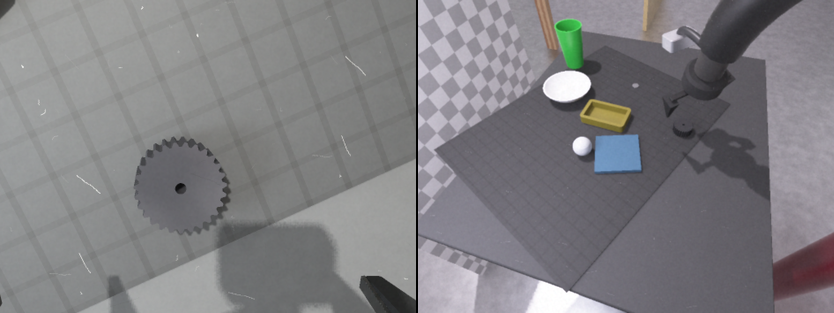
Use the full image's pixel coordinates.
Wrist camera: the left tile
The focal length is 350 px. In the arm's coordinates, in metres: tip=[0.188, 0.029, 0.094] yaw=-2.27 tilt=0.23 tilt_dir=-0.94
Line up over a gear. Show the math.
Gear: pixel (181, 199)
Where the gripper would land: (172, 210)
Gap right in the image ≈ 0.005 m
Gap up in the image ≈ 0.005 m
Image right, in the arm's axes = (cos(yaw), sin(yaw)) = (cos(-2.27), sin(-2.27)) = (-0.644, -0.765)
Image up, in the arm's axes = (-sin(yaw), cos(yaw)) = (0.765, -0.644)
Move = gap right × image right + gap up × image up = 0.005 × (-0.644, -0.765) + 0.005 × (0.765, -0.644) = (0.001, -0.007) m
Goal = tip + move = (0.188, 0.029) + (0.001, -0.007) = (0.189, 0.022) m
Length of the move = √(0.001² + (-0.007)²) = 0.007 m
Lined up before moving (within 0.02 m)? 0.007 < 0.02, so yes
